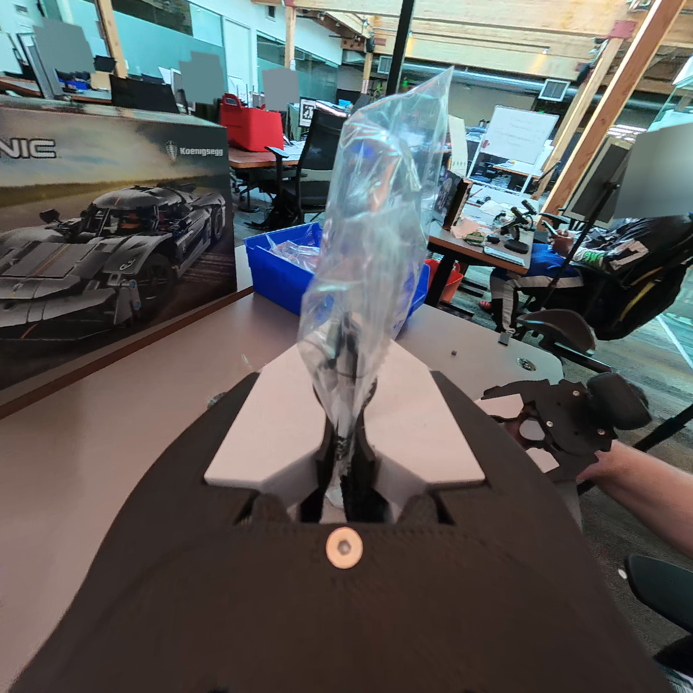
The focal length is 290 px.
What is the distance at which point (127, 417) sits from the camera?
32.8 cm

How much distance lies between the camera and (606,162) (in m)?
1.215

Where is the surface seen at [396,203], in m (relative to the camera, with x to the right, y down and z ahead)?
(0.013, -0.037, 0.075)

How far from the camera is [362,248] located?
0.240 feet

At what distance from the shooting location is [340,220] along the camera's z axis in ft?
0.260

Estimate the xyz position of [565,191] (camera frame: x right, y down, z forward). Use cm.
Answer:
(233.4, -165.0, 309.5)

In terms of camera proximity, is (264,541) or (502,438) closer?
(264,541)

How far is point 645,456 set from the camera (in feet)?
1.094

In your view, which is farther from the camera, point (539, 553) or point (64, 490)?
point (64, 490)

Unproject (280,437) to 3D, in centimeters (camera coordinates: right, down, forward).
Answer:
(-1.7, 2.3, 7.3)

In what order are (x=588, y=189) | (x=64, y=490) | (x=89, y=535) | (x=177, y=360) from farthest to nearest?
(x=588, y=189)
(x=177, y=360)
(x=64, y=490)
(x=89, y=535)

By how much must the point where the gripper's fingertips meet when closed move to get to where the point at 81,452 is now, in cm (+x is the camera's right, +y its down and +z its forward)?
(-26.6, 12.1, 14.0)

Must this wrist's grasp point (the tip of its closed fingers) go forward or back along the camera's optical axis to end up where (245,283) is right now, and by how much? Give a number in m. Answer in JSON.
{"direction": "forward", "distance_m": 0.444}

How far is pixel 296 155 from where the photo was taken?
244.5 cm

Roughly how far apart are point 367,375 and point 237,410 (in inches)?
1.48

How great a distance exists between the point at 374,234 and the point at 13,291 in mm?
417

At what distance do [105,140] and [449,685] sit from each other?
0.460 metres

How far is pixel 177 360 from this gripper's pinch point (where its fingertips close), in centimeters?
35.1

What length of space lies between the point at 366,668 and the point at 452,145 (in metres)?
2.222

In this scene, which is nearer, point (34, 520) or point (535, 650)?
point (535, 650)

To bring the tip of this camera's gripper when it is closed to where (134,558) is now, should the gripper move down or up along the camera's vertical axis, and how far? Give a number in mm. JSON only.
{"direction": "down", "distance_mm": 53}

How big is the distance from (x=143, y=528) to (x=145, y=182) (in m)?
0.431

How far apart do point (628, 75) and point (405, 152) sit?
4.139 meters

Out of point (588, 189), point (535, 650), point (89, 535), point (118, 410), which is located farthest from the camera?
point (588, 189)

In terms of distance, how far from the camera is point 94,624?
0.145ft

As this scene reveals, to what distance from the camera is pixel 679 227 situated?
136.3 centimetres

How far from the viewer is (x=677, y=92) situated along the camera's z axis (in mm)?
4440
